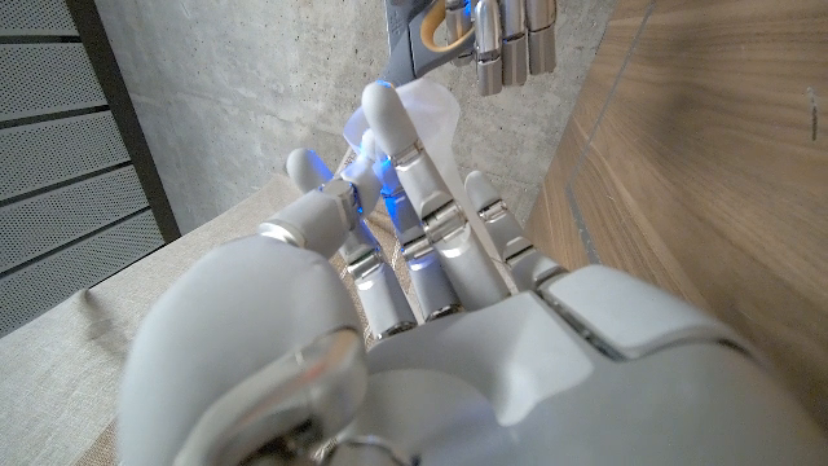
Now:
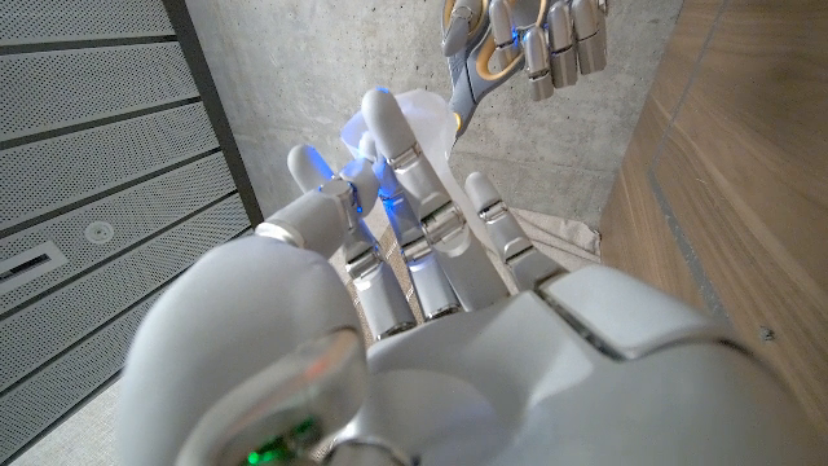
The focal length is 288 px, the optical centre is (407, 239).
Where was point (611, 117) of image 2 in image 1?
[538, 133]
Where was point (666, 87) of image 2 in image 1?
[586, 110]
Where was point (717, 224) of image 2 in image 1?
[623, 240]
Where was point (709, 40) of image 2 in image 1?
[623, 69]
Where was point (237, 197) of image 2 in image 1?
[131, 170]
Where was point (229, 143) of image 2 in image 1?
[122, 102]
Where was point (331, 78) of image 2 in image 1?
[258, 45]
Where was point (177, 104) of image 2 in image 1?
[41, 39]
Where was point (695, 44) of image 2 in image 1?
[611, 72]
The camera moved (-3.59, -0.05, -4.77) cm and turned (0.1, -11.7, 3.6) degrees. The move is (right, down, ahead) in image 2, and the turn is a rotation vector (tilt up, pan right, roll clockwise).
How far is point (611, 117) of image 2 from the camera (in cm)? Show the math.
Match in image 1: (538, 133)
Lens distortion: small, but non-square pixels can throw off triangulation
Depth by eye ≈ 72.7 cm
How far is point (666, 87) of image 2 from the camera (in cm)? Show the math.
Match in image 1: (586, 110)
Lens distortion: small, but non-square pixels can throw off triangulation
Depth by eye ≈ 56.4 cm
